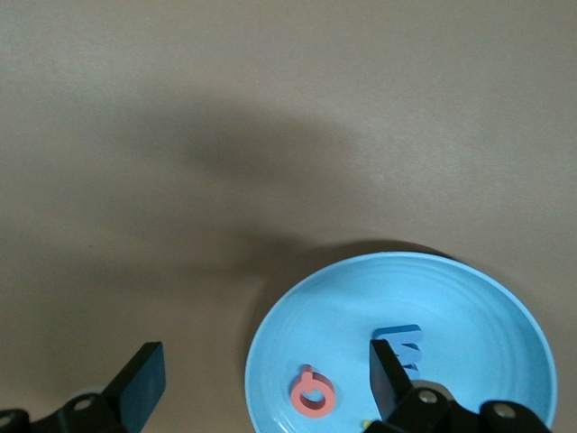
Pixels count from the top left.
### What depth would a depth sensor at the camera report for the blue plate at (470, 298)?
1. 22.4 centimetres 2. 38.3 centimetres
1

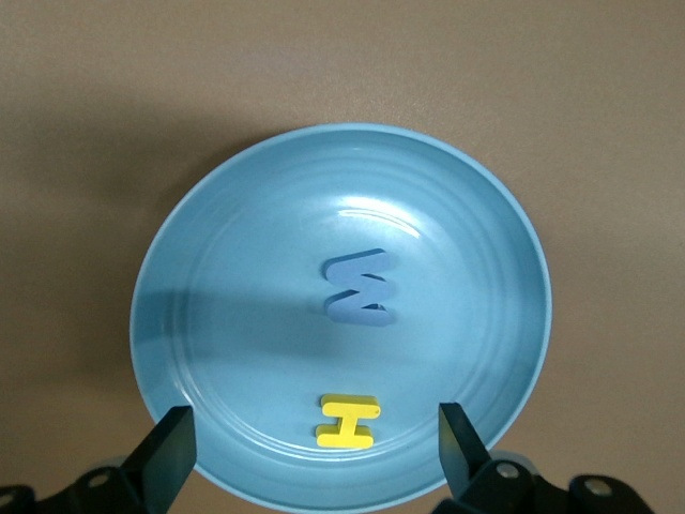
### What depth would a depth sensor at the camera report for the spot at pixel (459, 436)?
1. 12.4 centimetres 2. 30.3 centimetres 3. 19.4 centimetres
1

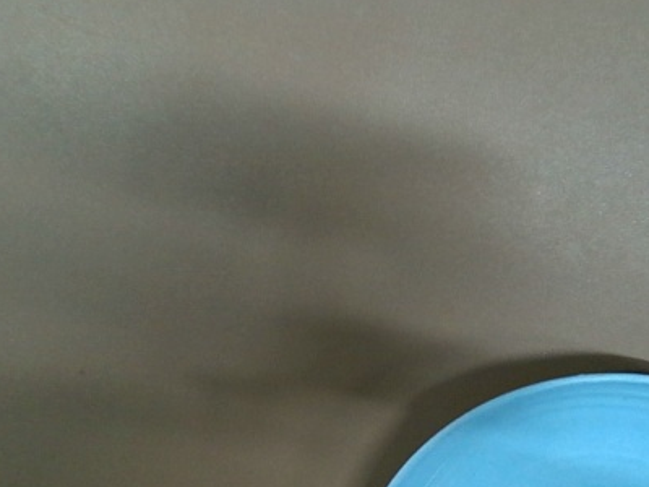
### What depth would a depth sensor at the camera report for the spot at pixel (190, 330)?
1. 26.7 centimetres 2. 105.0 centimetres 3. 53.0 centimetres
1

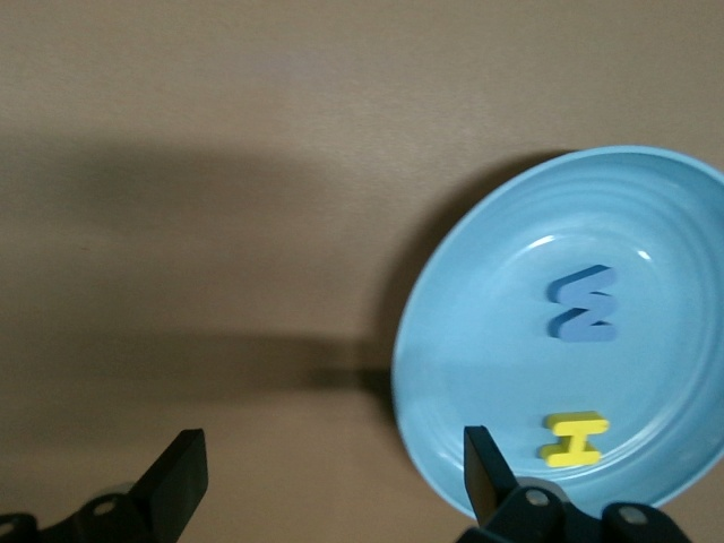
### What depth would a depth sensor at the camera report for the spot at pixel (32, 522)?
1. 9.8 centimetres 2. 6.1 centimetres 3. 3.8 centimetres 4. 2.3 centimetres
1

